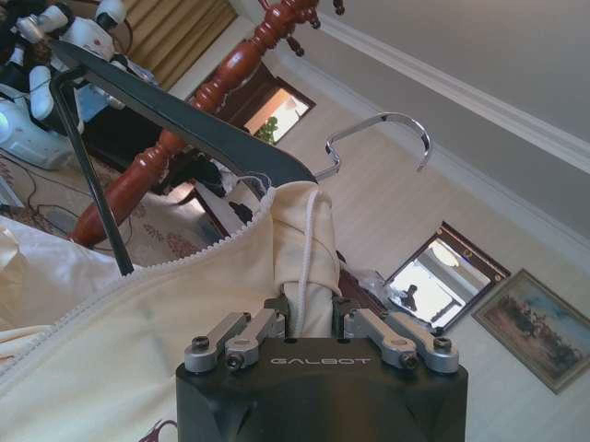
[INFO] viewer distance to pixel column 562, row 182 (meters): 2.66
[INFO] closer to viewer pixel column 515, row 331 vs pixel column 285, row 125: pixel column 515, row 331
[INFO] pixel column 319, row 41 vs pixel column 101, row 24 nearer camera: pixel column 101, row 24
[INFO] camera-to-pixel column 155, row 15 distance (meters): 4.51
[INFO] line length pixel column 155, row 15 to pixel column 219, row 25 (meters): 0.87
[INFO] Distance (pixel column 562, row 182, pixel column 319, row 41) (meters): 2.93
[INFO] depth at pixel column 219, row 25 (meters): 4.97
